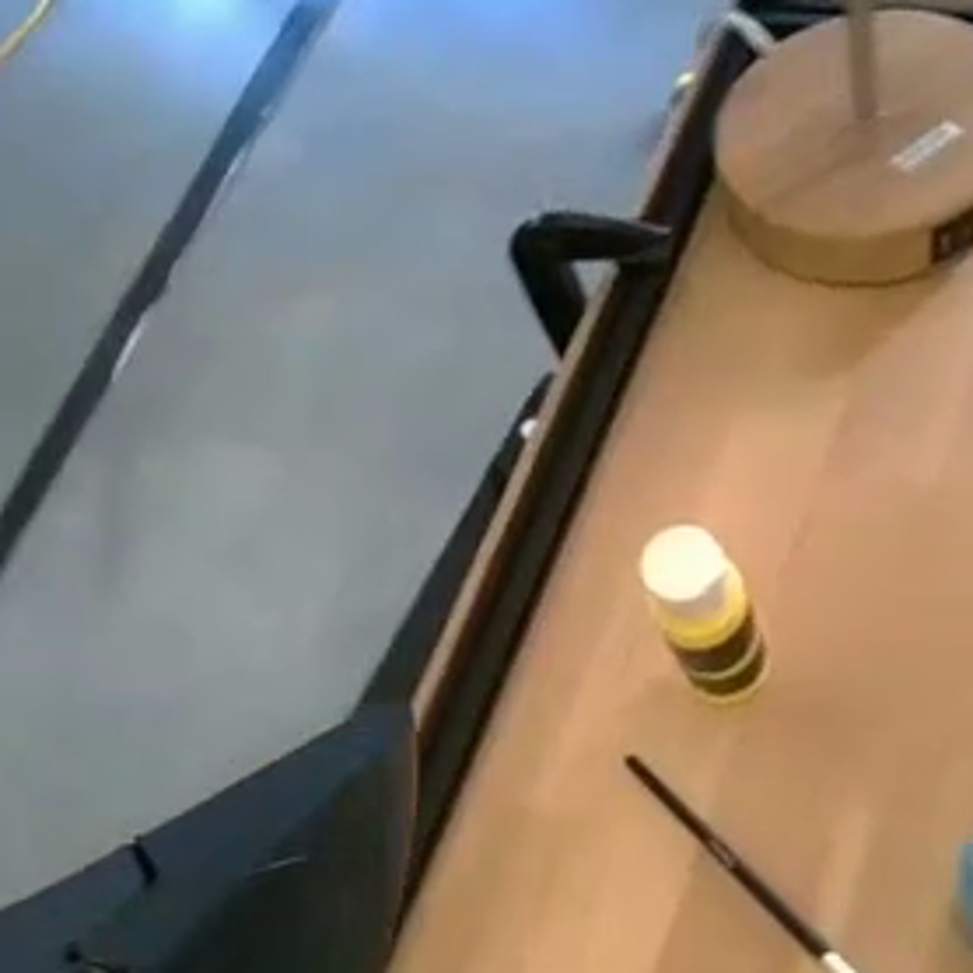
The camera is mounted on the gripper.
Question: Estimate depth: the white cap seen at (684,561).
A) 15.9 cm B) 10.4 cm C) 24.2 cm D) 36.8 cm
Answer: D

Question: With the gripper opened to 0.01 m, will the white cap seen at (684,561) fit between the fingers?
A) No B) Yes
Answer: A

